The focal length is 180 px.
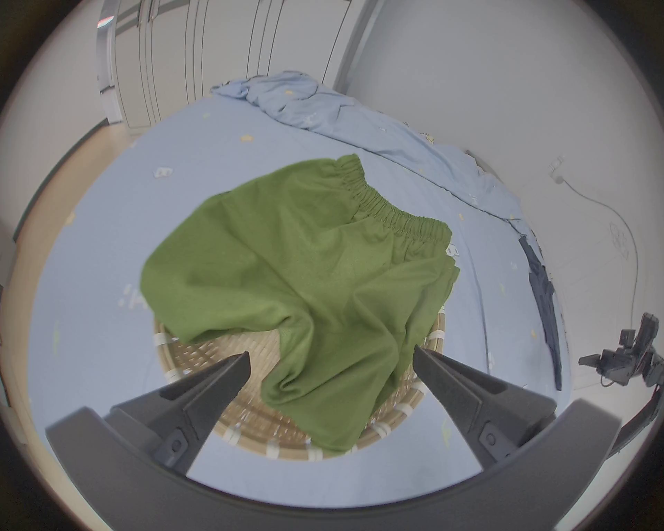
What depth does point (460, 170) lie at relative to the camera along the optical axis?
519 mm

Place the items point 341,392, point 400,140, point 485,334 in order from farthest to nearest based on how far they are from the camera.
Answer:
point 400,140
point 485,334
point 341,392

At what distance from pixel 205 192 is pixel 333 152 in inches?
11.99

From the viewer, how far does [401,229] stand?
0.184 metres

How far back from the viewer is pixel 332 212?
0.185 metres

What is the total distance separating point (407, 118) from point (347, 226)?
1.571m

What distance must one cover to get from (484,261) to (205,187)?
654mm

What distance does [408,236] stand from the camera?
0.181 meters

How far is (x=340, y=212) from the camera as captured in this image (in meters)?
0.187

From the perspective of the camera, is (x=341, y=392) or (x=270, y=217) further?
(x=270, y=217)

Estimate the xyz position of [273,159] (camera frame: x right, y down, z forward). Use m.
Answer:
(-0.120, -0.219, 0.327)

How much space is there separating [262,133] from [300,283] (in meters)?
0.421

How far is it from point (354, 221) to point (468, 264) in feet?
1.115

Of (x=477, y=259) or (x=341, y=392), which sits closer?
(x=341, y=392)

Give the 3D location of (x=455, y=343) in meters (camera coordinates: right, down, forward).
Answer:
(0.209, 0.132, 0.250)

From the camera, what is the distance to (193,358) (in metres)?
0.109

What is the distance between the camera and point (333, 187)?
181mm

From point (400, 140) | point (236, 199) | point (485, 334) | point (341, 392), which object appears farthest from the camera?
point (400, 140)

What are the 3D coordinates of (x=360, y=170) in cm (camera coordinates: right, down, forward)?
(3.3, -10.7, 18.5)

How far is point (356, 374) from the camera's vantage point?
0.349 feet

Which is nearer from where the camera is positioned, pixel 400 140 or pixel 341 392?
pixel 341 392

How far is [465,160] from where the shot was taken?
623 millimetres

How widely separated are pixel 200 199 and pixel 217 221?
0.170m
